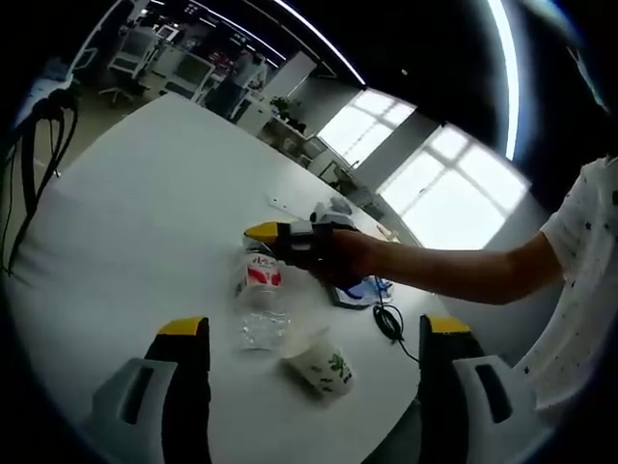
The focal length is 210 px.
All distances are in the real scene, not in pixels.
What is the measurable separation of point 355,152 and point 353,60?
230.2cm

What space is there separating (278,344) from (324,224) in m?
0.189

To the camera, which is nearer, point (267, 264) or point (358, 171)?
point (267, 264)

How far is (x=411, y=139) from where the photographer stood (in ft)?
9.398

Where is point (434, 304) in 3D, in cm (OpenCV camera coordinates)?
(85.6, 53.8, 120.2)

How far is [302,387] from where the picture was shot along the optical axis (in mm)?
203

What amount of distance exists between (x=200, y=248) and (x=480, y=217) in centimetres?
286.5

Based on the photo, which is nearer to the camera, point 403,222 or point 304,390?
point 304,390

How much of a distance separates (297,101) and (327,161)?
360.4 centimetres

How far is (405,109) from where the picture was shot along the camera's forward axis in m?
3.152

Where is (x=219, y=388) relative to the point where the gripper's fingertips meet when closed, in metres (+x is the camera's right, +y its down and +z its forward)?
(-0.091, 0.106, 0.014)

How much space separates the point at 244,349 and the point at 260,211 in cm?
32.2

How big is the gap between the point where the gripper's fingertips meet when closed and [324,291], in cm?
29.8

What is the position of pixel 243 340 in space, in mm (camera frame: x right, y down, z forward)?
(-84, 131, 205)

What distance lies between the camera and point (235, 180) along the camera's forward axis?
0.471m

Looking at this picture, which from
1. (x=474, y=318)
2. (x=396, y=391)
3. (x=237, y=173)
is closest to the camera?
(x=396, y=391)

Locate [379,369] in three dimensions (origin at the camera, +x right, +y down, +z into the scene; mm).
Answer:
(133, 283, 325)

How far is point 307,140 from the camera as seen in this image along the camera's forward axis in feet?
10.746

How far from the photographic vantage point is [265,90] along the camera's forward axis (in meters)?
4.663

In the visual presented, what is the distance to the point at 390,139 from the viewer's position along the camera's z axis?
10.355 feet

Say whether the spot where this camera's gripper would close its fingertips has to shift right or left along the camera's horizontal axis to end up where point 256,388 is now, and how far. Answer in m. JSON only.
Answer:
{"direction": "left", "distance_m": 0.061}

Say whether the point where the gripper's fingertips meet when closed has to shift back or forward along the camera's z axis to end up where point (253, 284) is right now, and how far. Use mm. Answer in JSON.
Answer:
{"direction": "forward", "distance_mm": 99}

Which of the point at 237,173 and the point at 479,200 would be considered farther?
the point at 479,200

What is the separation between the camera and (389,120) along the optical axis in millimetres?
3335

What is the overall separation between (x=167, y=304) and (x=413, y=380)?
54.5cm

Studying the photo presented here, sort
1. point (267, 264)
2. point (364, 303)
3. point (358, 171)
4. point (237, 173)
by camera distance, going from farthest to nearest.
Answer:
point (358, 171) > point (237, 173) > point (364, 303) > point (267, 264)

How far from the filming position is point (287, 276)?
1.177 feet
